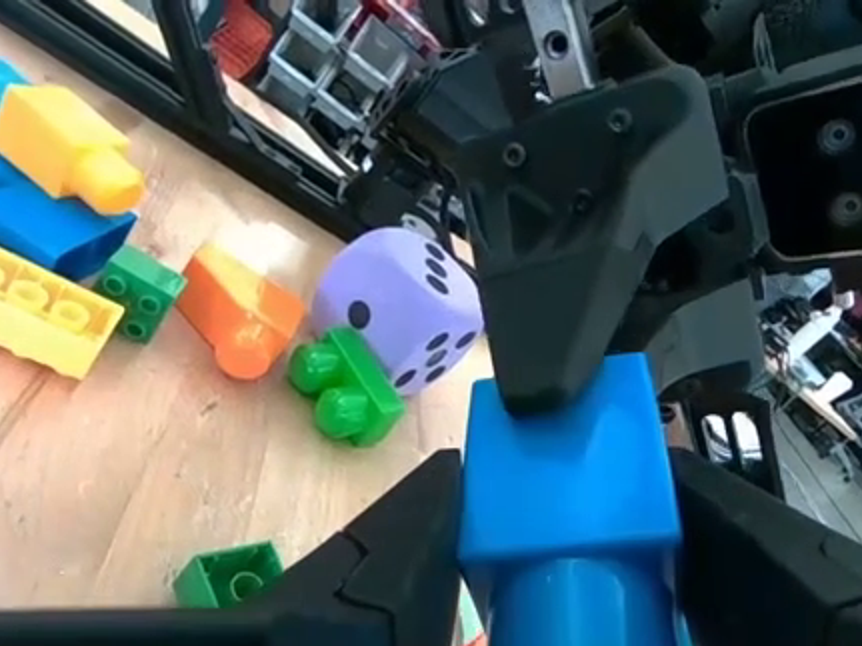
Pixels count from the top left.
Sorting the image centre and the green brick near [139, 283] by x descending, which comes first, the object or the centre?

the centre

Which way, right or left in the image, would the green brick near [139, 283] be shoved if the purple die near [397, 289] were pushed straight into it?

left

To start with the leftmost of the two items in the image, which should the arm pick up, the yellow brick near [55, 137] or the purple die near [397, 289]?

the yellow brick

